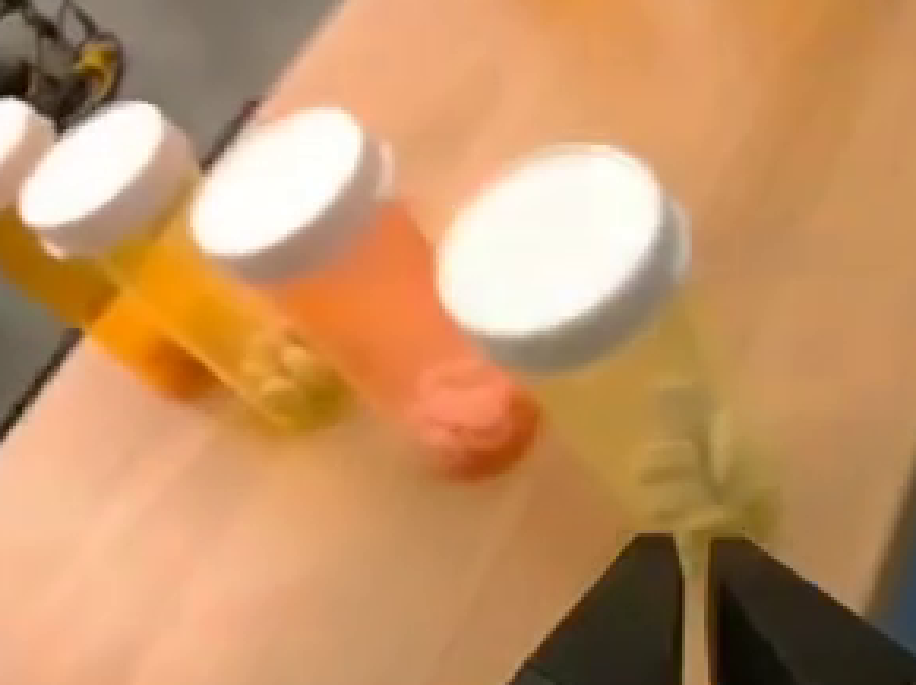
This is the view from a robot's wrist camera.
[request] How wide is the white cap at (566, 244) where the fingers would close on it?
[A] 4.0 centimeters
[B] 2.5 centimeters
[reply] B
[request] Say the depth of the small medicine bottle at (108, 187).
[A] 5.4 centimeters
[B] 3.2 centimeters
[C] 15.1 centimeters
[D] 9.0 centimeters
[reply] C
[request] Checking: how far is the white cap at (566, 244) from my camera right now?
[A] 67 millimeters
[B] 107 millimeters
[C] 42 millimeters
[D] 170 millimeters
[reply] B
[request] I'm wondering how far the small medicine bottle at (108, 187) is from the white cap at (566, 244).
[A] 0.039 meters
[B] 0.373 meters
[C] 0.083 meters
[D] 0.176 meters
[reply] C
